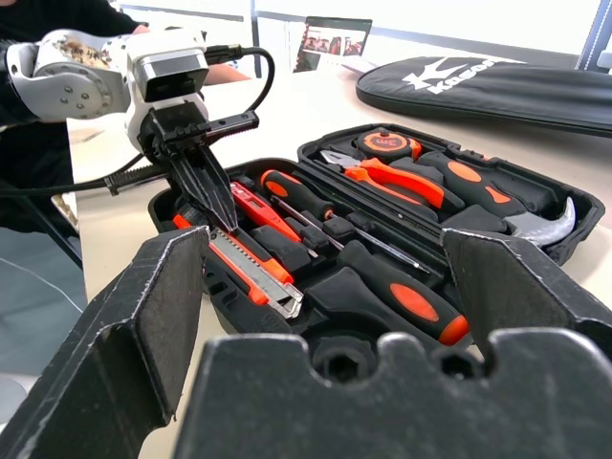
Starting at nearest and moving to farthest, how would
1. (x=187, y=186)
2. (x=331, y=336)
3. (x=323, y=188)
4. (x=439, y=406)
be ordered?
(x=439, y=406), (x=331, y=336), (x=187, y=186), (x=323, y=188)

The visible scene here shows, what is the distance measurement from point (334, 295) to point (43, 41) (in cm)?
29.5

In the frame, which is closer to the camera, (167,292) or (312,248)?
(167,292)

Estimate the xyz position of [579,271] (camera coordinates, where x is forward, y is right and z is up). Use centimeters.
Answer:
(26.0, 19.2, -3.4)

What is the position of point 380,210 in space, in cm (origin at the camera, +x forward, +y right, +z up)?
(28.4, 5.8, 1.0)

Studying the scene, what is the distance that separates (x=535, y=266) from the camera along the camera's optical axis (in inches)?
2.69

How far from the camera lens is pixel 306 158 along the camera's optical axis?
359 millimetres

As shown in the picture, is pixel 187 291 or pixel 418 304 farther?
pixel 418 304

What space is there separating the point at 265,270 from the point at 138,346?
0.569ft

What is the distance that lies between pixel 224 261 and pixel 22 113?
0.220 metres

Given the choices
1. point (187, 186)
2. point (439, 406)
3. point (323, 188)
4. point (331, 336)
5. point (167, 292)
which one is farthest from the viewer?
point (323, 188)

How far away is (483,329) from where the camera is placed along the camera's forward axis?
0.279ft

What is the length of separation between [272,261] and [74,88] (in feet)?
0.692

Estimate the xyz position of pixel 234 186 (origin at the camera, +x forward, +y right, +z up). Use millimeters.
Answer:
(316, -56, 31)

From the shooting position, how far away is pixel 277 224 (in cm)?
27.7

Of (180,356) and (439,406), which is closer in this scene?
(439,406)

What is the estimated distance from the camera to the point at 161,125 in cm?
25.5

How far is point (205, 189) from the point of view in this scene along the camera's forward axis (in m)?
0.263

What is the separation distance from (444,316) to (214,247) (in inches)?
5.74

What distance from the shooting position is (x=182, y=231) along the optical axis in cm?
9.0

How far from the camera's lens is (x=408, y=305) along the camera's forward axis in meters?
0.210

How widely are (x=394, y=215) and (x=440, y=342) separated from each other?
109mm

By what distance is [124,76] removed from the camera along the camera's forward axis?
0.288 meters
